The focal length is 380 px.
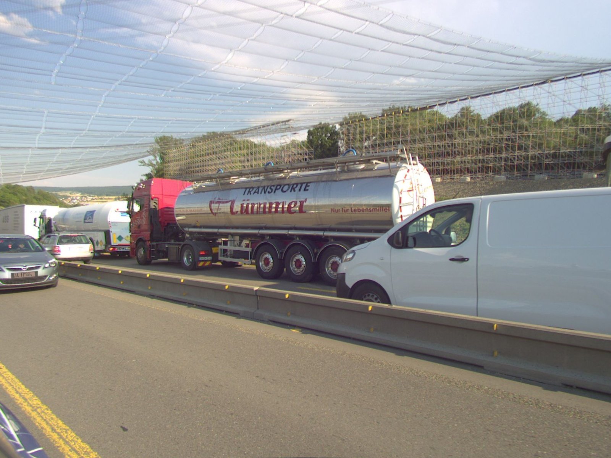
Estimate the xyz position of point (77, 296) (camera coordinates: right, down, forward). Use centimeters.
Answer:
(-525, 152, 879)

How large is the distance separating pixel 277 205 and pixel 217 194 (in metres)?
3.13

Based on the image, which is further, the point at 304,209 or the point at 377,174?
the point at 304,209

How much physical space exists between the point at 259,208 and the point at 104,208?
13062 millimetres

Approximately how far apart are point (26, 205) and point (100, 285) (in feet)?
96.0

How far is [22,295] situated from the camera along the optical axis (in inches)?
355

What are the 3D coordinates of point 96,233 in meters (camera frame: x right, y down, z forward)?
(-11.30, 0.24, 20.66)

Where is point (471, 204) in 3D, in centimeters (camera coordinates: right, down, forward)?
(209, -30, 480)

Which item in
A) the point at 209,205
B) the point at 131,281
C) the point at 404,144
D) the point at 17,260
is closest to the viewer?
the point at 404,144

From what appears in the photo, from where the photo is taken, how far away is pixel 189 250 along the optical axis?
14.3 m

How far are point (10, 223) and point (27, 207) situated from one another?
6785mm

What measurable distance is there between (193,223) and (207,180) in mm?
1762

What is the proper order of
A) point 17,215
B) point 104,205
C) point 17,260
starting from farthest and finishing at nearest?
1. point 17,215
2. point 104,205
3. point 17,260

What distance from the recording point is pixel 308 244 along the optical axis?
1058cm

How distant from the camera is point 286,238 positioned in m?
12.2

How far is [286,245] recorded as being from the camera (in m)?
11.7

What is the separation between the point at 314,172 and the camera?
11.5 m

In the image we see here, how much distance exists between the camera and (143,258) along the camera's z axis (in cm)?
1666

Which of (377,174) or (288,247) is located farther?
(288,247)

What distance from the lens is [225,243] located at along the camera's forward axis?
15969mm

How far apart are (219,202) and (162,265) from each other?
5.92m

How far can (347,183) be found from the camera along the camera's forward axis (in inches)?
393
